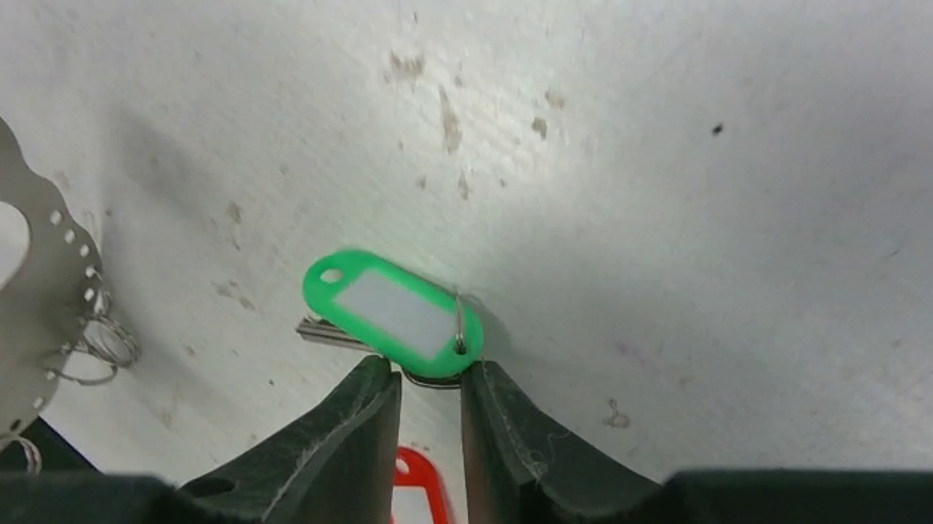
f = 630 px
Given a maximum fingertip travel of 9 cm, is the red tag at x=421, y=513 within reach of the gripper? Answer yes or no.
yes
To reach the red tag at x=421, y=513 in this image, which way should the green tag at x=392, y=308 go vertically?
down
